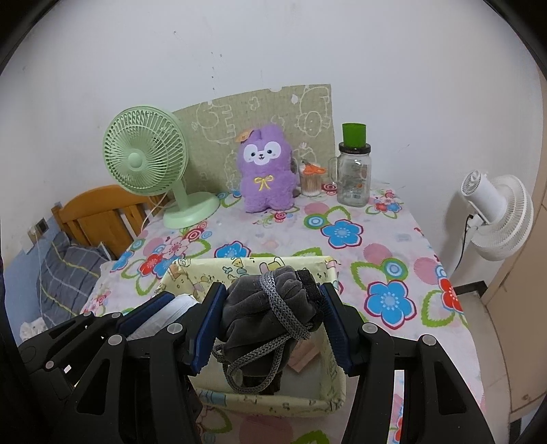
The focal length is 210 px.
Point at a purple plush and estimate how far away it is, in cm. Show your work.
Pixel: (268, 181)
Opposite edges: (240, 171), (290, 165)
Apparent span = √((290 - 240)² + (171 - 165)²) = 50 px
Actual span ≈ 12.0 cm
Distance from the camera = focal length × actual span / apparent span = 210 × 12.0 / 50 = 50.4 cm
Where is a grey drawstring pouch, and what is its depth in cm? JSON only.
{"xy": [268, 312], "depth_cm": 9.5}
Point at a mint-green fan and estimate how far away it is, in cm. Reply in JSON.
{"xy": [145, 151], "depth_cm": 34.3}
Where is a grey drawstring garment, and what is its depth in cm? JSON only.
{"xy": [297, 330], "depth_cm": 9.0}
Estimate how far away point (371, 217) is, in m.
0.417
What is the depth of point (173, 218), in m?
0.514
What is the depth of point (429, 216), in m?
0.590
